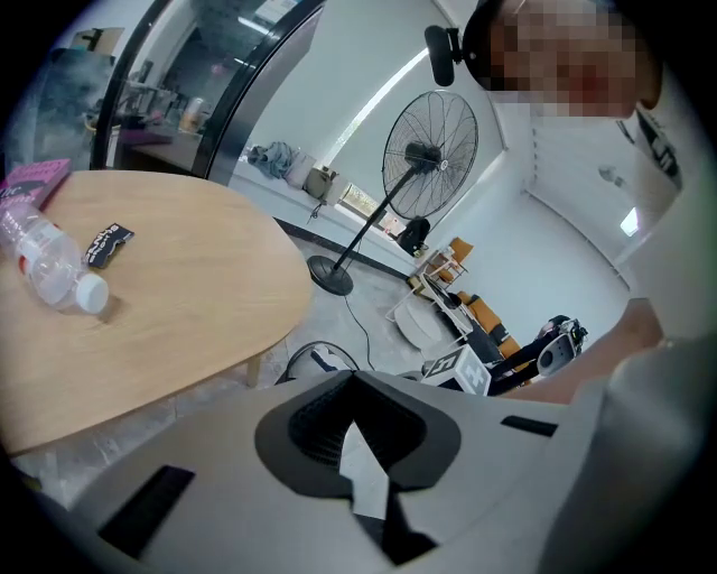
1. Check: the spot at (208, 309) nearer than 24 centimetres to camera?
yes
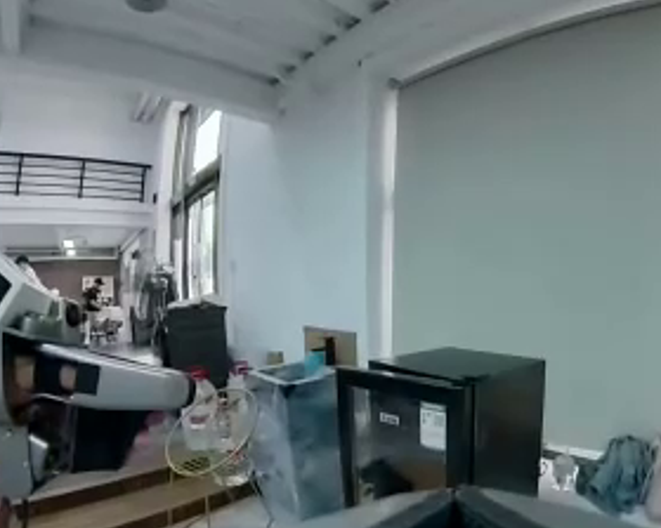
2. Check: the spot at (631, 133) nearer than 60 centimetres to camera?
no
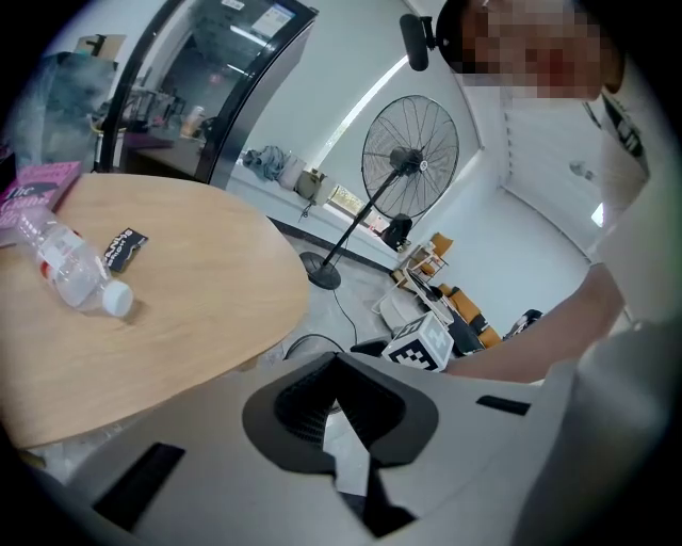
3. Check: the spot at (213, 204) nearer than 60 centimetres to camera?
yes
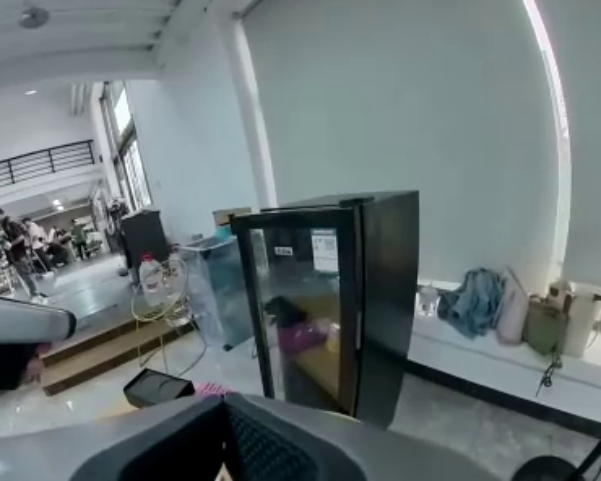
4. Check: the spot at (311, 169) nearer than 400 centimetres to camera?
yes
